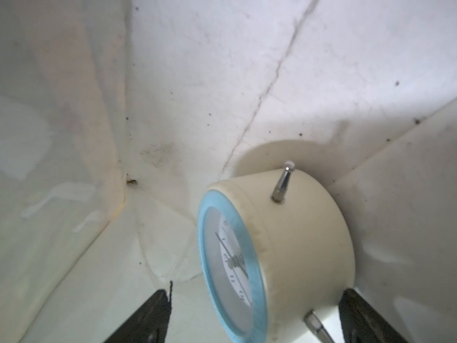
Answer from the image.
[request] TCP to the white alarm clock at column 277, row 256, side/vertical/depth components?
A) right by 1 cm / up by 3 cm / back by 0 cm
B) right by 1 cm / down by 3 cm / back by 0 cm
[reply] A
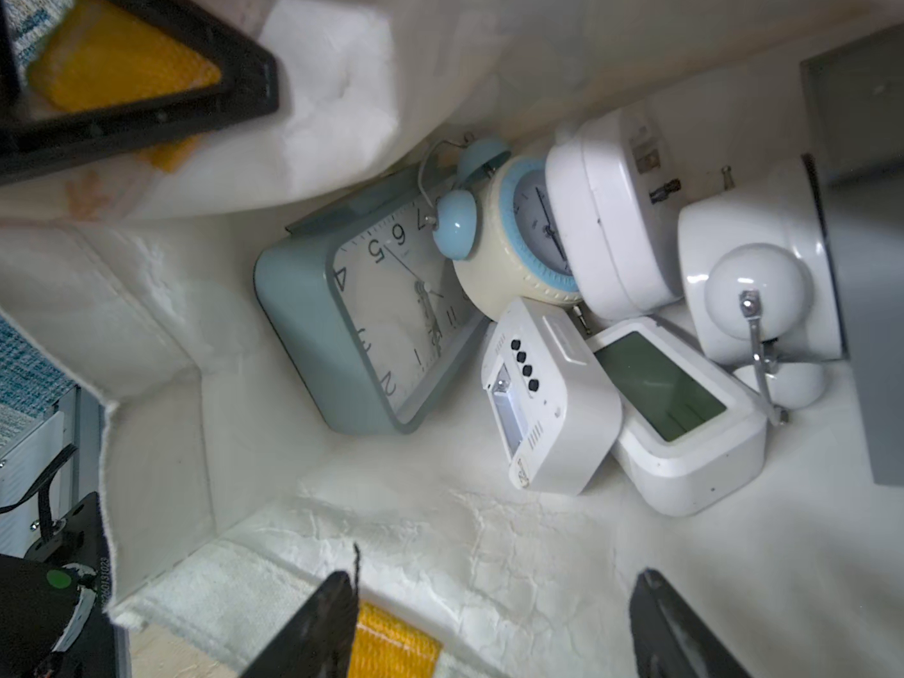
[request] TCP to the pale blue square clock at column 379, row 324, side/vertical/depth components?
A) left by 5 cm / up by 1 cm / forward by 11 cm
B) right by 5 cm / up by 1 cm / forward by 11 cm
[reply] A
